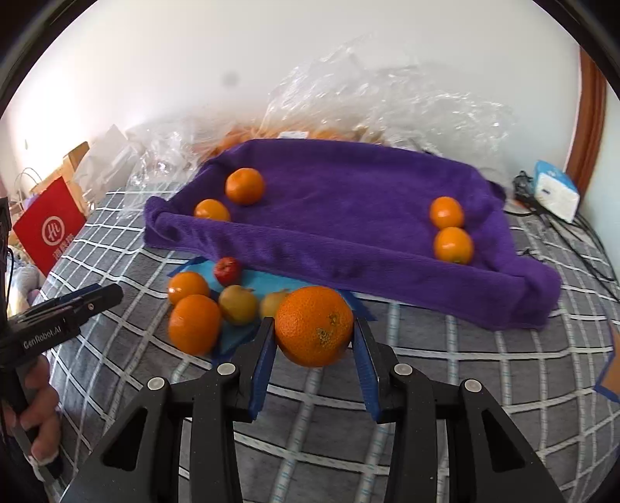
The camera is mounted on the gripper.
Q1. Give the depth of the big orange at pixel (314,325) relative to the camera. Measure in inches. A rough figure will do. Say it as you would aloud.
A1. four inches

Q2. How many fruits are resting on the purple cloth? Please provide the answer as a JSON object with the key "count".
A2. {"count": 4}

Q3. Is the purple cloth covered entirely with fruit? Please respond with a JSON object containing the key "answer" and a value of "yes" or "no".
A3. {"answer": "no"}

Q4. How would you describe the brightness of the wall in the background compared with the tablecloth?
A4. Brighter than the tablecloth

